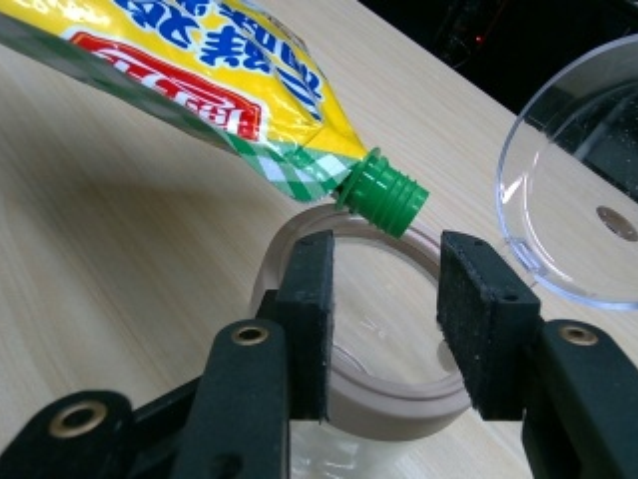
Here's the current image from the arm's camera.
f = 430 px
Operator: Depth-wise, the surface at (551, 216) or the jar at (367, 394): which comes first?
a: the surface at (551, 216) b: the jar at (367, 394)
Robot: b
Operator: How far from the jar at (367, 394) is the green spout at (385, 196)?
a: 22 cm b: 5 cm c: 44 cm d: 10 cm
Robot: b
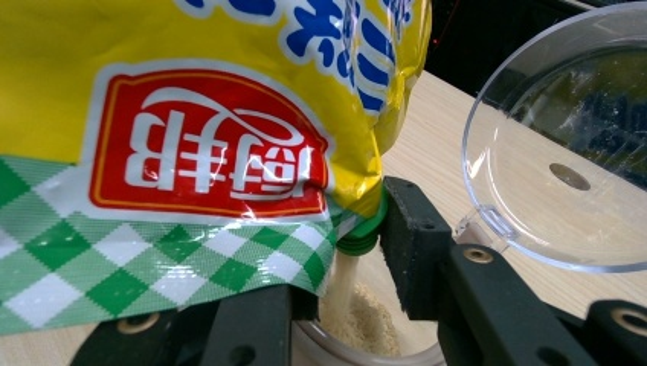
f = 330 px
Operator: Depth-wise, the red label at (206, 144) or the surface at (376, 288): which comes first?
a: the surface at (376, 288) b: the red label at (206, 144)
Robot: b
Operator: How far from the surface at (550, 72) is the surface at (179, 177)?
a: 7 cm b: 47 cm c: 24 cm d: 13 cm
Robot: d
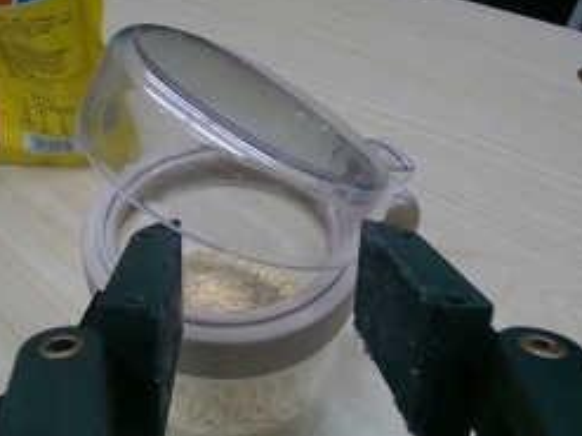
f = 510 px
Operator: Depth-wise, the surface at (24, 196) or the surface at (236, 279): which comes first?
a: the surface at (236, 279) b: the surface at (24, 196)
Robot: a
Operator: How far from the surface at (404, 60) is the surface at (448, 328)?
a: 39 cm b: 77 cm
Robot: a
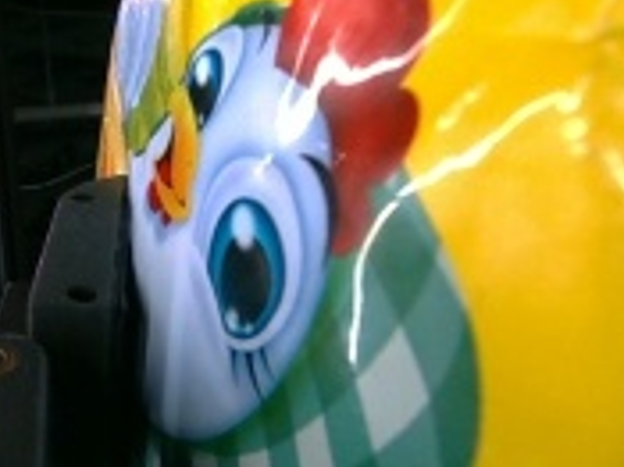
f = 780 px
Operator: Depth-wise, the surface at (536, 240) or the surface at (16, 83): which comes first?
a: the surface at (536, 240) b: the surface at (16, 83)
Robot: a
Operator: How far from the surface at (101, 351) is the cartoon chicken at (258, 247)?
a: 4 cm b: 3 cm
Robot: b
